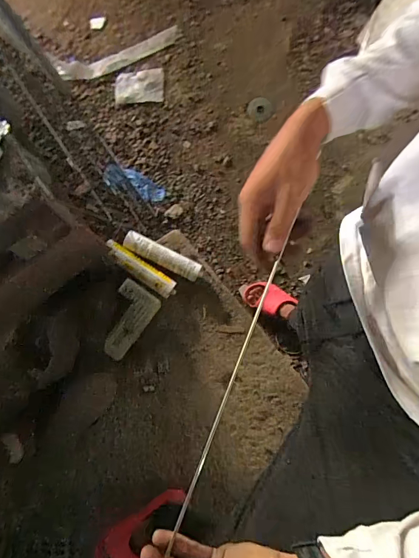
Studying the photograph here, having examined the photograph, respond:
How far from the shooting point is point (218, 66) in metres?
1.549

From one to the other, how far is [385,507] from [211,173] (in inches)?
50.35

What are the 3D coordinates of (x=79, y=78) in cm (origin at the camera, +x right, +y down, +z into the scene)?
(-55.2, -84.0, 146.2)

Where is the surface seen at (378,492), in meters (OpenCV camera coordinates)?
(0.175, 0.229, 0.406)

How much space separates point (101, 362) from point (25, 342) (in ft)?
0.655

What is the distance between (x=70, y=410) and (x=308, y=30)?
1.768 m

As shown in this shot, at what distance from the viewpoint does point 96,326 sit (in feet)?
2.983

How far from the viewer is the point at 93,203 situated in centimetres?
136.1

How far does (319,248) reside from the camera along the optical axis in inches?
56.64

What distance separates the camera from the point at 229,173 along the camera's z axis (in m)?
1.483

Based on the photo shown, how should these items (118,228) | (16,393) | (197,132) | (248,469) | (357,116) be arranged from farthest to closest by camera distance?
(197,132), (118,228), (248,469), (16,393), (357,116)

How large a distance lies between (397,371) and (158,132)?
1332mm

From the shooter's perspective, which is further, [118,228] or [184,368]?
[118,228]

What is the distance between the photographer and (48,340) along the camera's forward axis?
2.772 feet

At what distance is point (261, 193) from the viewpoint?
15.41 inches

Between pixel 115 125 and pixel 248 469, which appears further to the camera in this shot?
pixel 115 125

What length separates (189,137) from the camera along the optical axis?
4.900ft

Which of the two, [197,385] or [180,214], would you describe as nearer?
[197,385]

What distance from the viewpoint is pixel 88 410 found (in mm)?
878

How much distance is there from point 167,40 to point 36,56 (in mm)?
557

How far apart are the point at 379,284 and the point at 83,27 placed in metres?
1.730

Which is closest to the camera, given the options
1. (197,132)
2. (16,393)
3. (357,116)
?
(357,116)

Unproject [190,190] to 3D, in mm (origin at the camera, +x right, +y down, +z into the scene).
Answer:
(-87, -353, 1451)
